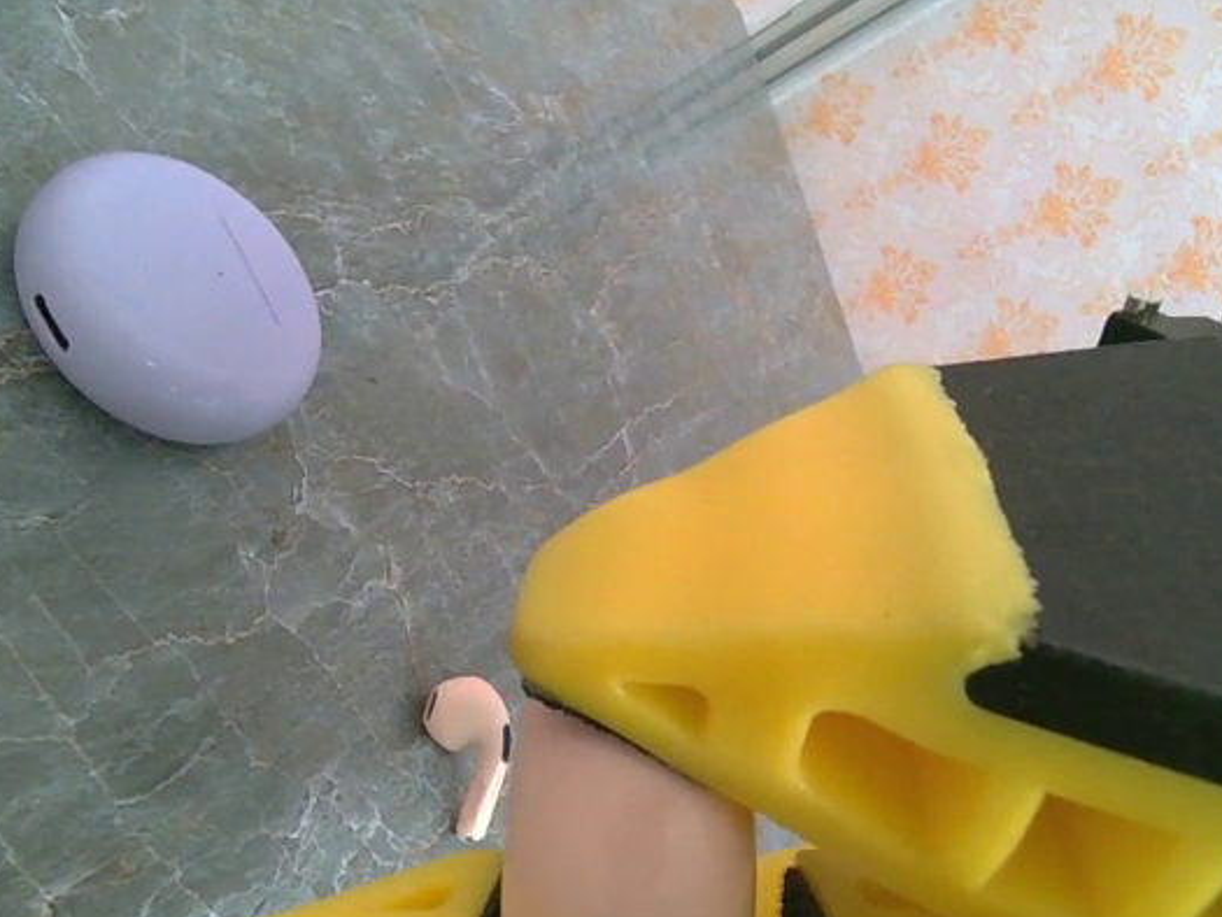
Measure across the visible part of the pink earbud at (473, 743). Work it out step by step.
Real size ≈ 2.8 cm
Edges: (454, 677), (492, 809)
Size in the image = √((492 − 454)² + (809 − 677)²) = 137 px
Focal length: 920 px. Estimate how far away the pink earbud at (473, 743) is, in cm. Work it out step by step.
Distance = focal length × real size ÷ size in the image = 920 × 2.8 ÷ 137 = 18.8 cm
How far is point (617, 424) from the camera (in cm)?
29.9
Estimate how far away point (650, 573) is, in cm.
6.6
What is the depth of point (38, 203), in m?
0.14
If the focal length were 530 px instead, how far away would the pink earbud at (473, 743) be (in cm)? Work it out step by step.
Distance = focal length × real size ÷ size in the image = 530 × 2.8 ÷ 137 = 10.8 cm
